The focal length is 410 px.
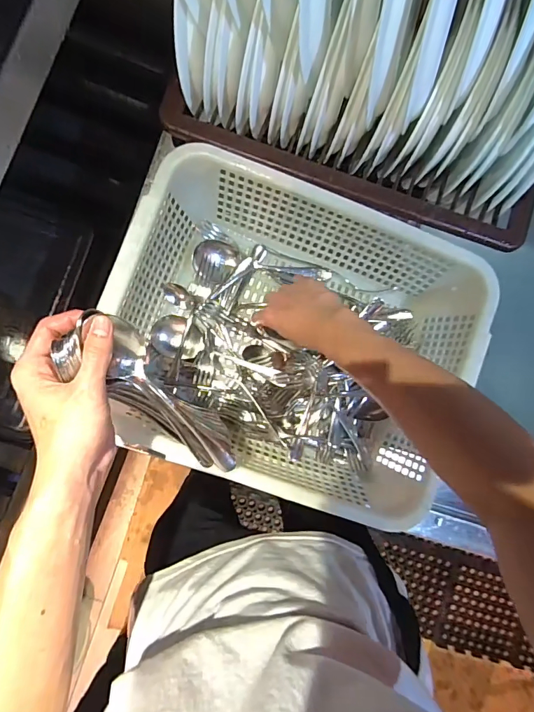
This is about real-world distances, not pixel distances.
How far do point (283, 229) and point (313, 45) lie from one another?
0.211 meters

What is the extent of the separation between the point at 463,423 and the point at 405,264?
1.018 feet

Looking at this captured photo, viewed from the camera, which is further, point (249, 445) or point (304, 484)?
point (249, 445)

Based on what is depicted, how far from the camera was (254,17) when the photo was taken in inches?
15.63

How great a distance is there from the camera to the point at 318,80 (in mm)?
426

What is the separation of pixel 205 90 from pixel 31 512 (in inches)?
18.10

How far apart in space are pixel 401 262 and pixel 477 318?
12.2 cm

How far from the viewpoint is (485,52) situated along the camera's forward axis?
15.03 inches

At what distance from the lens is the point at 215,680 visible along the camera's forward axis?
30.4 centimetres

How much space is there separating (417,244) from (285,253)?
0.606 feet

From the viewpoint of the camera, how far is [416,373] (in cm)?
34.4

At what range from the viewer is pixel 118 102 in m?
0.722

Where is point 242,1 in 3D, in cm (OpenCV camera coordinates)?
(-2.3, -34.1, 39.4)

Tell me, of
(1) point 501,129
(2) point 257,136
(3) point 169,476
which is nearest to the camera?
(1) point 501,129

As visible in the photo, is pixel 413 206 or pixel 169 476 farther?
pixel 169 476

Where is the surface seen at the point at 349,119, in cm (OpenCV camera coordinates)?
(9.2, -26.3, 45.2)

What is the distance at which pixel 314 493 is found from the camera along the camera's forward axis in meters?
0.465

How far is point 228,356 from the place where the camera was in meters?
0.567

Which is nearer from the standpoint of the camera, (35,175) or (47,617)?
(47,617)

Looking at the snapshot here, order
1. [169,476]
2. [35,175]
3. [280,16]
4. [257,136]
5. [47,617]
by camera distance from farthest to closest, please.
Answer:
[169,476], [35,175], [257,136], [280,16], [47,617]

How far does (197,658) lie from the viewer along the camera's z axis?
0.319m

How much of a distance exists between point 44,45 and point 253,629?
51.1cm

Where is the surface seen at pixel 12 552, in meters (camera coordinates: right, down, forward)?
(-0.176, 0.136, 0.287)
